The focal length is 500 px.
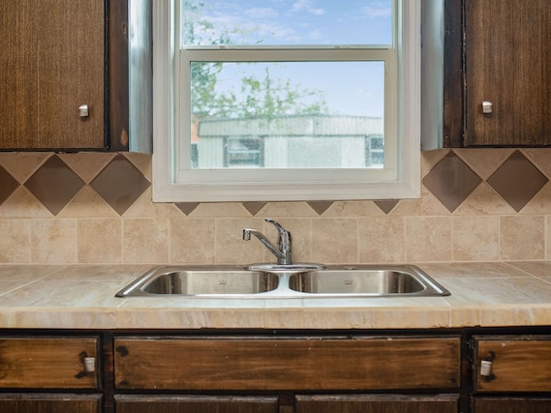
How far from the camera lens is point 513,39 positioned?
1.48 meters

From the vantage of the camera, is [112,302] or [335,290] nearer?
[112,302]

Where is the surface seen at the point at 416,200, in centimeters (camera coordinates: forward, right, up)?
(178, 50, 2)

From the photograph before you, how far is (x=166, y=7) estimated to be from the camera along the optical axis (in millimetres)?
1765

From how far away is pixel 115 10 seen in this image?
145 centimetres

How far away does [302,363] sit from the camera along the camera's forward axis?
1177mm

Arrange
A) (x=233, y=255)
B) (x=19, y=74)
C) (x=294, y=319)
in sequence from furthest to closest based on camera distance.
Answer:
(x=233, y=255)
(x=19, y=74)
(x=294, y=319)

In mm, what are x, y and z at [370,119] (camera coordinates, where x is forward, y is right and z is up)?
(1863, 352, 323)

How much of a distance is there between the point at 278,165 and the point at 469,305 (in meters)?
0.90

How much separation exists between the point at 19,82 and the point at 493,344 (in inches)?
57.2

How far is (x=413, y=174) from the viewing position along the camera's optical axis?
5.84ft

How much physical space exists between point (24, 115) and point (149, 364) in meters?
0.82

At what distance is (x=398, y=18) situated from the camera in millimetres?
1835

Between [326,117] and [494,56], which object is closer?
[494,56]

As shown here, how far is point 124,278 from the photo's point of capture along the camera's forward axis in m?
1.54

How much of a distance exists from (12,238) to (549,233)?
192 centimetres

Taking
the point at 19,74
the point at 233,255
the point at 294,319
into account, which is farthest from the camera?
the point at 233,255

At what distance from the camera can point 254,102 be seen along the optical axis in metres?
1.85

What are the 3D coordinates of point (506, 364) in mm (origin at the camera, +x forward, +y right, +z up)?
(1176, 541, -369)

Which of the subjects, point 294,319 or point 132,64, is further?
point 132,64

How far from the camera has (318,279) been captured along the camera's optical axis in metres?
1.68

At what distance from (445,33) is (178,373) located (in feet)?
3.98

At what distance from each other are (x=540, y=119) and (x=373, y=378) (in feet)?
3.00
